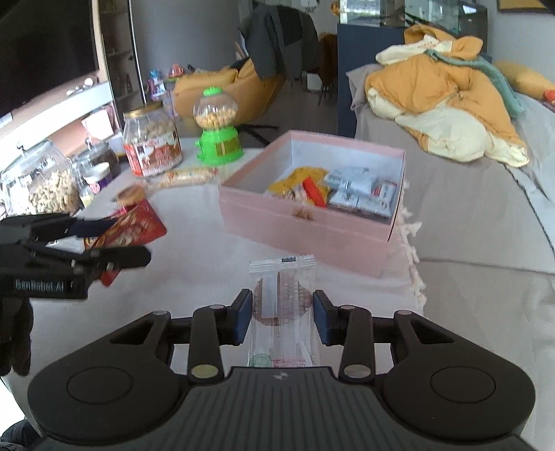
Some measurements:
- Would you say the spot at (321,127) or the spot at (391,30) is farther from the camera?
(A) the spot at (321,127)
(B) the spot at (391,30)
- (A)
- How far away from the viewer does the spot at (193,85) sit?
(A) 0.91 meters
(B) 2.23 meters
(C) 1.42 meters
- (C)
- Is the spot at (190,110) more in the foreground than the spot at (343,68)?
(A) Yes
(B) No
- (B)
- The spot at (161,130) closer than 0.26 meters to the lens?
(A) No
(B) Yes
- (A)
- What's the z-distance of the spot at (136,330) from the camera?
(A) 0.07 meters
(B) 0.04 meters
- (A)
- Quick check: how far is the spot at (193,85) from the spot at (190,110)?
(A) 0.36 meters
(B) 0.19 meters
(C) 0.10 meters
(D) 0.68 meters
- (B)
